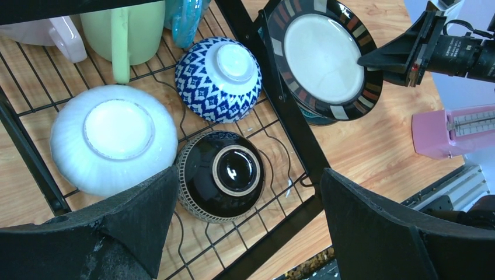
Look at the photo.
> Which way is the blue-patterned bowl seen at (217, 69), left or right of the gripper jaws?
left
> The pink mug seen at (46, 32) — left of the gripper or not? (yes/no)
Yes.
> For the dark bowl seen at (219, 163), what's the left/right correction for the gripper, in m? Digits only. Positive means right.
-0.032
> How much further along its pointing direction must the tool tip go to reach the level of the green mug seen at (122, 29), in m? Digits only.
0.134
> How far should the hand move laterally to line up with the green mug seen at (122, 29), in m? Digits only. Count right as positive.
-0.112
